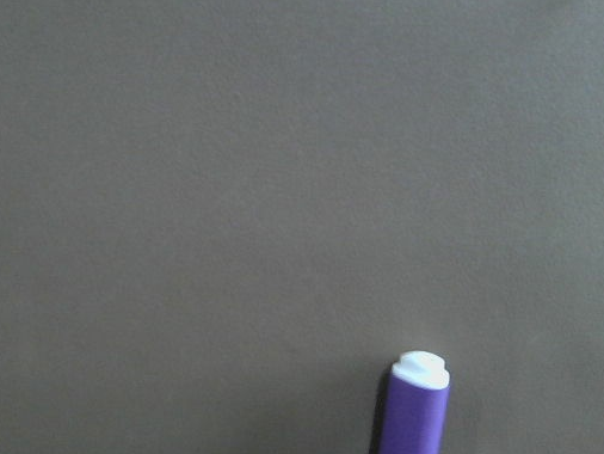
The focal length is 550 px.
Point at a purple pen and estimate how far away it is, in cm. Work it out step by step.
Position in the image: (419, 380)
Edges: (381, 439), (438, 447)
Apparent span = sqrt((438 - 381)**2 + (447 - 439)**2) = 58 px
Real span ~ 1.5 cm
Depth = focal length * real span / apparent span = 550 * 1.5 / 58 = 14.2 cm
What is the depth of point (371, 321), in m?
0.156
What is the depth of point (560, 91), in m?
0.150
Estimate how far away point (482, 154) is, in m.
0.152
